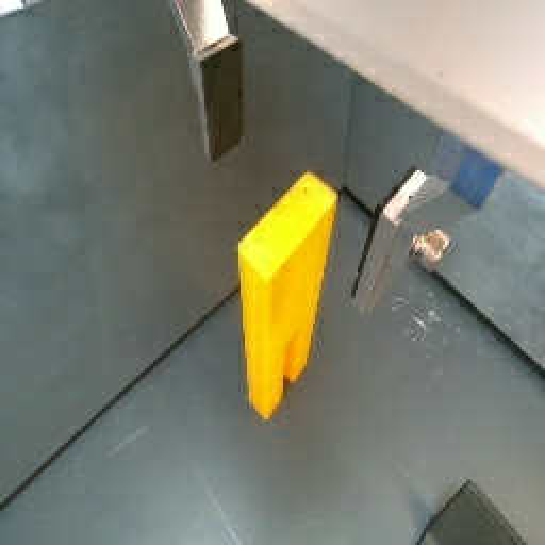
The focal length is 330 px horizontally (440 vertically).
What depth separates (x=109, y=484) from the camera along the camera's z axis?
0.807 ft

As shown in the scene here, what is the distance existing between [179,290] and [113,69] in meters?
0.138

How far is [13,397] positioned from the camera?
0.762ft

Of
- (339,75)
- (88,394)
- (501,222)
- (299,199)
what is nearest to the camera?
(299,199)

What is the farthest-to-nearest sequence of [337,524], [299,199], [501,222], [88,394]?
[501,222], [88,394], [337,524], [299,199]

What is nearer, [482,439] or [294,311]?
[294,311]

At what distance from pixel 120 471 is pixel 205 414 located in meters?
0.070

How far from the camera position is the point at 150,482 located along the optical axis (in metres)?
0.247

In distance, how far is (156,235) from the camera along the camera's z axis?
273 millimetres

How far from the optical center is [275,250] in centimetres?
15.2

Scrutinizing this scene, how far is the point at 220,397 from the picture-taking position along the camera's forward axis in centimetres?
27.6

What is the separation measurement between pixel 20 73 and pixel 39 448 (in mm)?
198

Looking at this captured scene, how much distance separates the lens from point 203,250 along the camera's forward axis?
0.295 m

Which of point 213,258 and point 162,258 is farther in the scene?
point 213,258

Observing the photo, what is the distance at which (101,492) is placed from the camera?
9.59 inches

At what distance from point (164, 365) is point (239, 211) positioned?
122 mm

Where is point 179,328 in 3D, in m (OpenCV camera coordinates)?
(-0.075, 0.035, 0.290)

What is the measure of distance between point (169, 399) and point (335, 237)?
20.2cm

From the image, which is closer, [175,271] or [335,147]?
[175,271]

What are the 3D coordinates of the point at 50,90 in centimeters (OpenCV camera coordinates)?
(-15.0, -9.6, 22.9)

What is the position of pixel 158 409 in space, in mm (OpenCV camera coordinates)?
(-88, 83, 271)

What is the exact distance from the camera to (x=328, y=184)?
1.187 ft

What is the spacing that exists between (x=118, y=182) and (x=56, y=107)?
54 mm
